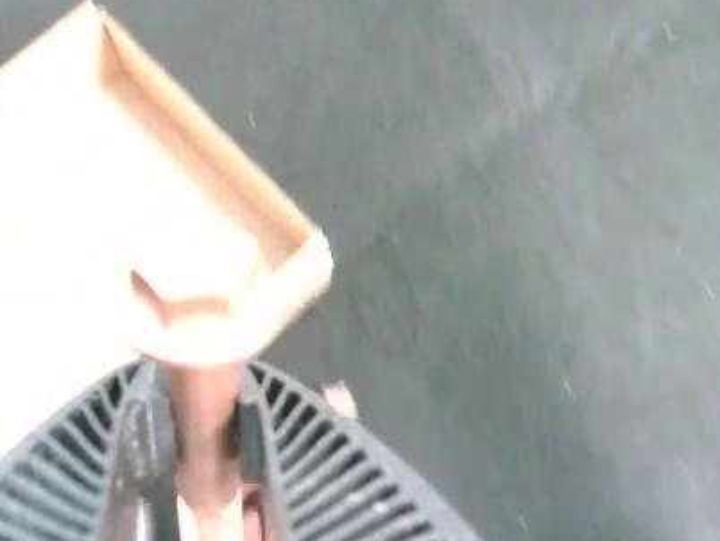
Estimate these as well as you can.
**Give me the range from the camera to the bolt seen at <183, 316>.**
105 millimetres.

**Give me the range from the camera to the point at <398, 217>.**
381 millimetres.

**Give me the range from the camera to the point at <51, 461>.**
101 millimetres.

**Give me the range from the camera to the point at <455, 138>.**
396 millimetres.

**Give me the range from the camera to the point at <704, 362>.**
355 millimetres.

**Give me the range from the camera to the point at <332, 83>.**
410 millimetres.

